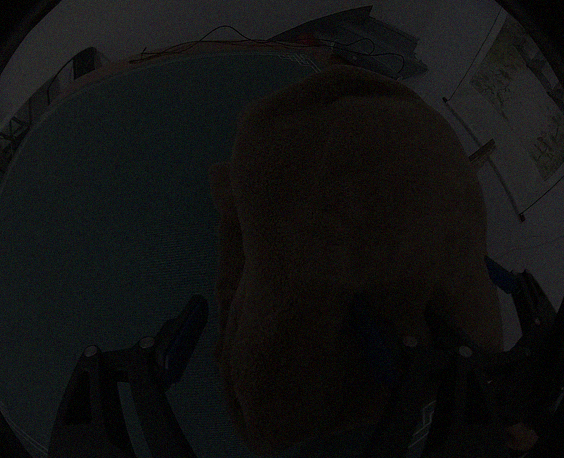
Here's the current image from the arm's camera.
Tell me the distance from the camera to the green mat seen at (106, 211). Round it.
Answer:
7 inches
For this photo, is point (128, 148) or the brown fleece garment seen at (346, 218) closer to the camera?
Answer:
The brown fleece garment seen at (346, 218)
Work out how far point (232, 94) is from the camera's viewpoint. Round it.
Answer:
11 inches
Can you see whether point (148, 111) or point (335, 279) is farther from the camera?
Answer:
Point (148, 111)
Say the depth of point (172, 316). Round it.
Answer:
6 inches
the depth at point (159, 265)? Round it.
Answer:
6 inches
